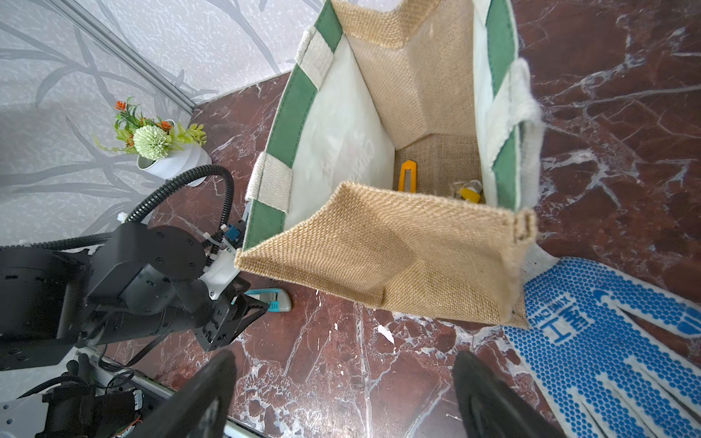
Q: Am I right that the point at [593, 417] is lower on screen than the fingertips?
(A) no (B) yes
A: (B)
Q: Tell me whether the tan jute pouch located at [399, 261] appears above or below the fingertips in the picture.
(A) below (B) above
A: (B)
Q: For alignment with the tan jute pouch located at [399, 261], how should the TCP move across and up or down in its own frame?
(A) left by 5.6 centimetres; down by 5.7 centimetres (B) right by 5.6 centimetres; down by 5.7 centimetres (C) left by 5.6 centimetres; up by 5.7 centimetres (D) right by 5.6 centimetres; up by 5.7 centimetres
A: (B)
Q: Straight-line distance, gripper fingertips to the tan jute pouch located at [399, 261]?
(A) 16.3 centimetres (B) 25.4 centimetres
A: (A)
